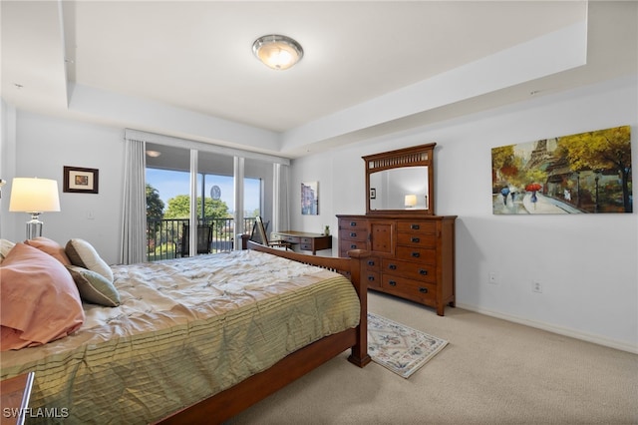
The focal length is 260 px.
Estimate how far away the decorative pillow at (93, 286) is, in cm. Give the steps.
Opposite edges: (66, 266), (119, 304)
True size ≈ 35.6 cm
Size in the image = √((119 - 66)² + (304 - 266)²) = 65 px
Distance = focal length × true size / size in the image = 260 × 35.6 / 65 = 142.4 cm
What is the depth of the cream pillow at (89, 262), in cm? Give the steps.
Opposite edges: (64, 249), (112, 272)
True size ≈ 34.1 cm
Size in the image = √((112 - 64)² + (272 - 249)²) = 53 px
Distance = focal length × true size / size in the image = 260 × 34.1 / 53 = 167.3 cm
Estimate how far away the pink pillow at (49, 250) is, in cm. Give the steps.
Opposite edges: (26, 239), (70, 264)
True size ≈ 31.6 cm
Size in the image = √((70 - 26)² + (264 - 239)²) = 51 px
Distance = focal length × true size / size in the image = 260 × 31.6 / 51 = 161.1 cm
